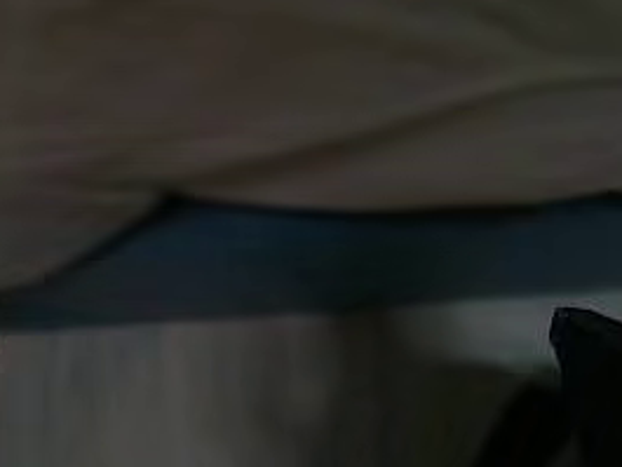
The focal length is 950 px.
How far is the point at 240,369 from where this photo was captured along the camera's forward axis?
1.628ft

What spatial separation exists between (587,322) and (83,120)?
0.415ft

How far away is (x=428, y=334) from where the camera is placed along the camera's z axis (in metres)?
0.49

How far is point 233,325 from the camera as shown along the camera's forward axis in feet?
1.65

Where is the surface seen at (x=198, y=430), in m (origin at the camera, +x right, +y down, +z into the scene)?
(-0.059, 0.102, 0.490)

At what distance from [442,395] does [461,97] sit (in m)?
0.29

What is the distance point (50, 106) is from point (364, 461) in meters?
0.33

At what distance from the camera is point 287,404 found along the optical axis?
1.605 ft

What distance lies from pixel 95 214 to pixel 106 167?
3.9cm

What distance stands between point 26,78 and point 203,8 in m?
0.04

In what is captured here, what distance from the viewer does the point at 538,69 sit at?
0.650ft

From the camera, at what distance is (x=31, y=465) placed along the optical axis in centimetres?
49.4

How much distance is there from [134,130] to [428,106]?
0.07 m

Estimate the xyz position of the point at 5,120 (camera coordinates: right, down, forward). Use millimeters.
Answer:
(-66, -24, 197)

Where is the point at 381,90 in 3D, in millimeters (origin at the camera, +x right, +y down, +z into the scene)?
(14, -30, 202)

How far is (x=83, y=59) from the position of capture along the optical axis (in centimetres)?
17.7

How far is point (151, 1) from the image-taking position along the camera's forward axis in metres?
0.16

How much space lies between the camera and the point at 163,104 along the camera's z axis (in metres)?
0.20
